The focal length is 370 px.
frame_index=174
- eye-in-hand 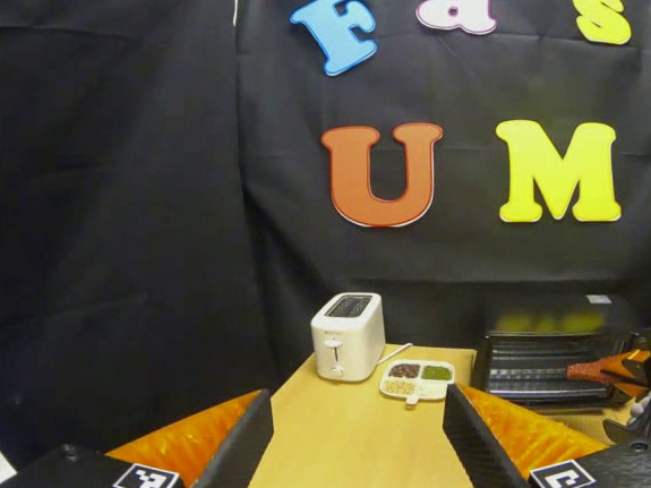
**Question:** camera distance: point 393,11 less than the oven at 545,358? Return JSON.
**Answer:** {"value": false}

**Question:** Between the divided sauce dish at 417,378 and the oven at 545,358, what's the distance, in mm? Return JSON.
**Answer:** {"value_mm": 272}

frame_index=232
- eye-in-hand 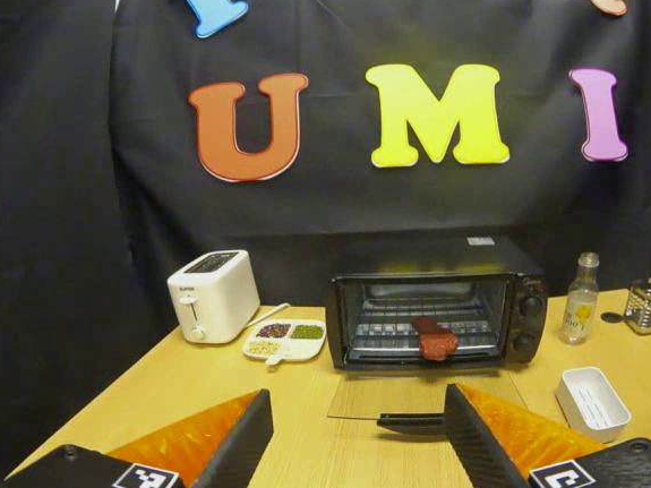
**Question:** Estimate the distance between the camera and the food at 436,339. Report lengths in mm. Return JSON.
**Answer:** {"value_mm": 499}

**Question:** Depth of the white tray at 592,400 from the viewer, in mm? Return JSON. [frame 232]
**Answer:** {"value_mm": 350}

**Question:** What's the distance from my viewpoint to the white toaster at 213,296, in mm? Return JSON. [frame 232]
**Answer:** {"value_mm": 636}

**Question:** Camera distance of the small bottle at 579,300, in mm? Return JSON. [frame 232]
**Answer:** {"value_mm": 480}

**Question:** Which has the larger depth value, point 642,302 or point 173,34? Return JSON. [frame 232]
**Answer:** {"value": "point 173,34"}

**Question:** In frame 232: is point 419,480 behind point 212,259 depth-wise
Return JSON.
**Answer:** {"value": false}

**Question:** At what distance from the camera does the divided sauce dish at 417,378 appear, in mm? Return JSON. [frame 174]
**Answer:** {"value_mm": 656}

